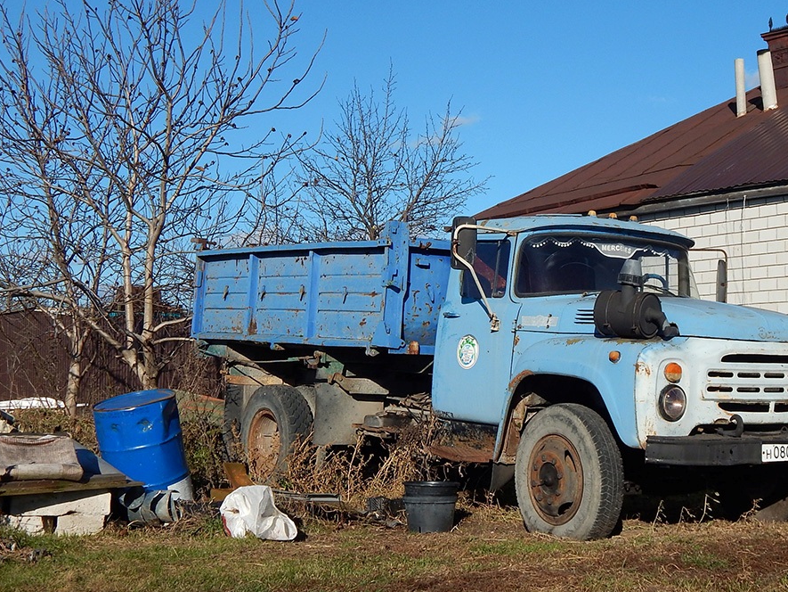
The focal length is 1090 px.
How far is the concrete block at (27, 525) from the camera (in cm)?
738.3
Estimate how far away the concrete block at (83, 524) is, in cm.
753.5
